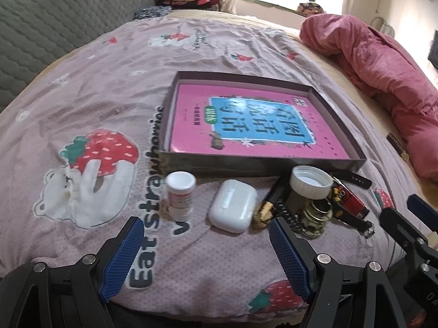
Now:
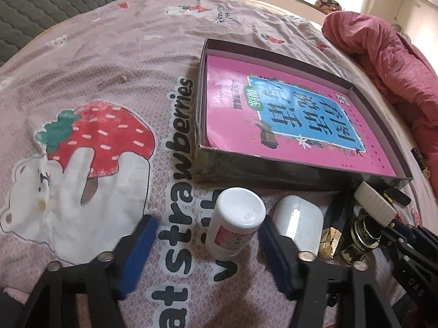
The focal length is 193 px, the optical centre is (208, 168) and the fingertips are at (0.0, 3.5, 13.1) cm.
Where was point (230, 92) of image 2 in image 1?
[193, 113]
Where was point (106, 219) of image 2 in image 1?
[108, 199]
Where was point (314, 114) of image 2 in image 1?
[263, 119]
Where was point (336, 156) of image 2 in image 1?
[279, 149]
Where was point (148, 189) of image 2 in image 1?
[133, 180]
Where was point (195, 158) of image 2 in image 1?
[161, 160]
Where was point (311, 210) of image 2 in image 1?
[244, 189]
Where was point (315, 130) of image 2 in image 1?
[261, 132]
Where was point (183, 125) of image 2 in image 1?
[157, 141]
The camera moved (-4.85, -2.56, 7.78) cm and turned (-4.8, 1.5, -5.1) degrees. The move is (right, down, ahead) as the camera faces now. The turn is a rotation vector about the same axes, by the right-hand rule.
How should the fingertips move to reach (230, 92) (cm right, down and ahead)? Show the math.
Same point in image 1: (193, 113)
Lens distortion: small
With the camera's turn undone = (193, 113) rotated by (4.8, -1.5, 5.1) degrees = (193, 94)
Disparity in x = 193 - 230 = -37 px
Pixels from centre = 193 - 208 = -15 px
Depth = (focal length · move right - pixels from centre · move ahead) / disparity = (193 · (-4.85) - (-15) · 7.78) / (-37) = (-936.05 - (-116.7)) / (-37) = -819.35 / (-37) = 22.1 cm
Right of the camera ≈ 2.7 cm
Down from the camera ≈ -9.2 cm
Offset = (right, down, depth) - fingertips = (2.7, -9.2, 22.1) - (0.0, 3.5, 13.1) = (2.7, -12.7, 9.0) cm
Between the fingers? no
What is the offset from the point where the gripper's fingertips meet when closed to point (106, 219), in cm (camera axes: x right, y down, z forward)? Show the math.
Same point in image 1: (108, 199)
Lens distortion: significant, but it mostly cancels in the depth
With the camera's turn undone = (108, 199) rotated by (4.8, -1.5, 5.1) degrees = (101, 174)
Disparity in y = 174 - 219 = -45 px
Pixels from centre = 174 - 168 = 6 px
Depth = (focal length · move down - pixels from centre · move ahead) / disparity = (193 · (-2.56) - 6 · 7.78) / (-45) = (-494.08 - 46.68) / (-45) = -540.76 / (-45) = 12.0 cm
Right of the camera ≈ -7.2 cm
Down from the camera ≈ 3.6 cm
Offset = (right, down, depth) - fingertips = (-7.2, 3.6, 12.0) - (0.0, 3.5, 13.1) = (-7.2, 0.1, -1.1) cm
Between the fingers? no
